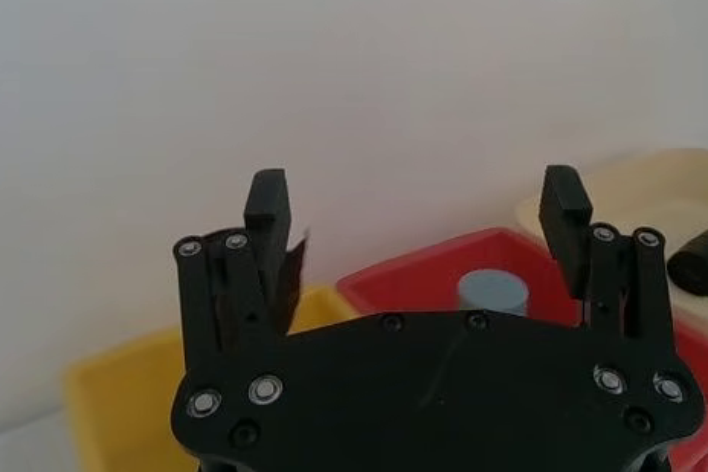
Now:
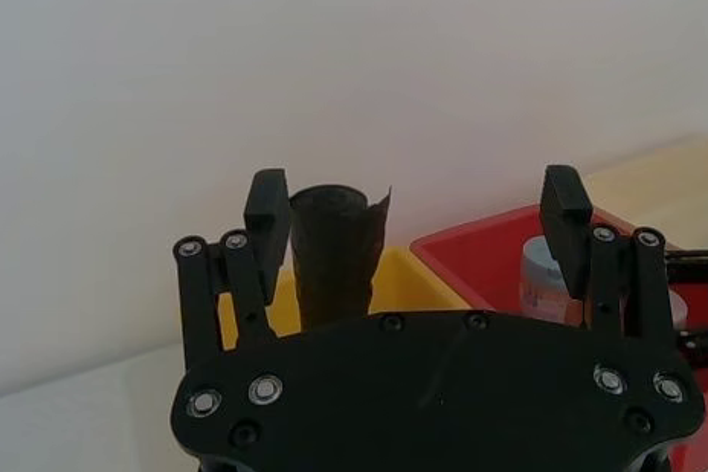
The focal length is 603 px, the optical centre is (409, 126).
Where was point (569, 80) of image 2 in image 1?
[504, 100]
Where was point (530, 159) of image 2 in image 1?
[466, 189]
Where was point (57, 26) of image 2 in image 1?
out of view
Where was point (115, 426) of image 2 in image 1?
out of view
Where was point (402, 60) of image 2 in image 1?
[323, 82]
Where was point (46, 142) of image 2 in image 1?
out of view
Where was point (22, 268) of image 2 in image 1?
out of view
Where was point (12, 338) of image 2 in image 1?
out of view
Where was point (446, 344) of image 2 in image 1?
on the gripper
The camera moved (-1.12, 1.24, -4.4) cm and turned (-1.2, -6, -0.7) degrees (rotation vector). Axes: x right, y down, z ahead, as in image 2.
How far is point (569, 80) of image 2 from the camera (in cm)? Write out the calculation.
In image 1: (504, 100)
Lens distortion: small
With the camera's turn undone = (504, 100) rotated by (1.2, 6, 0.7) degrees = (571, 88)
Shift in y = 88 - 80 = 8 px, too small to triangulate
Depth by eye: about 64.6 cm
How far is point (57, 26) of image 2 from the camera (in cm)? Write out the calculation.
In image 1: out of view, so can't triangulate
Depth by eye: about 39.8 cm
